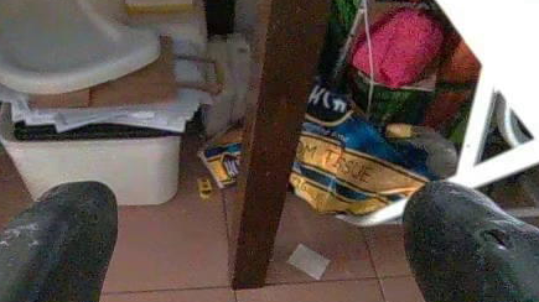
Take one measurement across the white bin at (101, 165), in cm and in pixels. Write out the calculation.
Real span: about 32.4 cm
Endpoints: (5, 148), (177, 180)
Span in pixels = sqrt((177 - 5)^2 + (180 - 148)^2) = 175 px
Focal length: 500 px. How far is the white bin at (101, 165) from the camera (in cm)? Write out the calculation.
Distance from the camera = focal length * real span / span in pixels = 500 * 32.4 / 175 = 92.6 cm
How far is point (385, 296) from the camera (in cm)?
94.0
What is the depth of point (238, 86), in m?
0.978
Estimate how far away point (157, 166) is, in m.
0.952
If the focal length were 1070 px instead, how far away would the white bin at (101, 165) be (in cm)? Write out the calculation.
Distance from the camera = focal length * real span / span in pixels = 1070 * 32.4 / 175 = 198.1 cm
